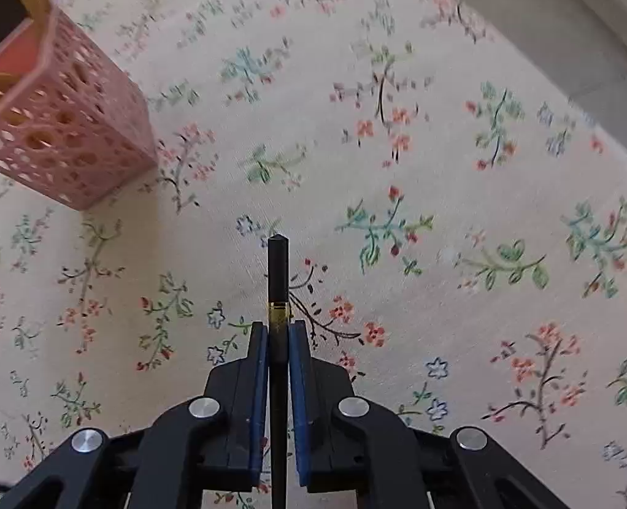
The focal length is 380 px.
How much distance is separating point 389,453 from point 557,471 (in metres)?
0.132

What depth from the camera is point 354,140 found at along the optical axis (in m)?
0.186

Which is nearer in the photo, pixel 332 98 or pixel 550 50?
pixel 332 98

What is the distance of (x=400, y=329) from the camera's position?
0.160 metres

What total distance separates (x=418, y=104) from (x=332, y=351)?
13.2 centimetres

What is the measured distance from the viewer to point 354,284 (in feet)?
0.554

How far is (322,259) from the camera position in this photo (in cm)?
17.5

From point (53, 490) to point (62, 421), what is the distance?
0.177 meters

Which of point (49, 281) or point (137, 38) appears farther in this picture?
point (137, 38)

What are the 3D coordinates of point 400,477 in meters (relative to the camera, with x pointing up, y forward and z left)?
(-0.041, 0.060, -0.017)

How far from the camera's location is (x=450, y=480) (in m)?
0.066

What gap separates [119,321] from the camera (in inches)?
7.39

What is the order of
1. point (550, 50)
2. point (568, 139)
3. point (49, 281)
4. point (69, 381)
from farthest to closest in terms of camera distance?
1. point (550, 50)
2. point (49, 281)
3. point (69, 381)
4. point (568, 139)

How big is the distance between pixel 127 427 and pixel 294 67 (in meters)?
0.228

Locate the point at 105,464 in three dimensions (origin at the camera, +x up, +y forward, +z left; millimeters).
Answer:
(-43, 59, 41)

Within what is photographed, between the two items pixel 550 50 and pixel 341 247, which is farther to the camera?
pixel 550 50

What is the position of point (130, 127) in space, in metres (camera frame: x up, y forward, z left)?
(0.072, 0.187, 0.102)

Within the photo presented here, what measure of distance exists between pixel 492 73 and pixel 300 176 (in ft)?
0.414

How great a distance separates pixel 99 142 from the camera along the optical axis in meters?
0.171

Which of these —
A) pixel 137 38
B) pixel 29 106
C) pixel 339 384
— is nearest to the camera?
pixel 339 384

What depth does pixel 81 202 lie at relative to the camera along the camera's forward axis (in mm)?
205

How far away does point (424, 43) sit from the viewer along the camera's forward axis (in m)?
0.193

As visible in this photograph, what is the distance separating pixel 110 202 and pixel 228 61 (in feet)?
0.389
